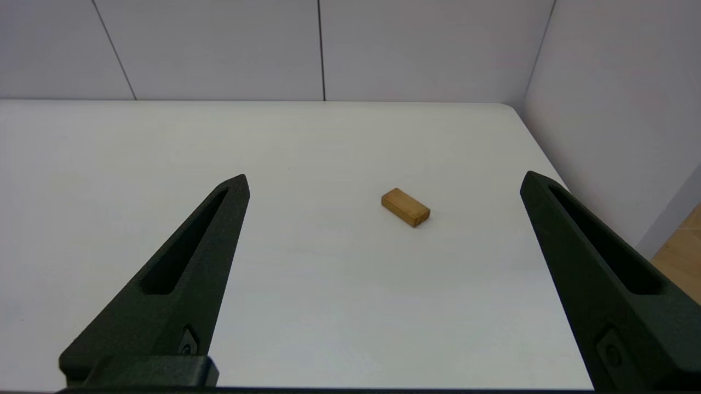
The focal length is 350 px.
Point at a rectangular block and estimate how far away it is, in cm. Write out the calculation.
Location: (405, 207)
Endpoints: (385, 193), (425, 220)
Span in pixels = √((425 - 385)² + (220 - 193)²) = 48 px
Real span ≈ 6.2 cm
Depth = focal length × real span / span in pixels = 350 × 6.2 / 48 = 45.2 cm
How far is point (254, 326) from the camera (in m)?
0.327
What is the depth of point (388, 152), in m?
0.558
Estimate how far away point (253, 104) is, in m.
0.699
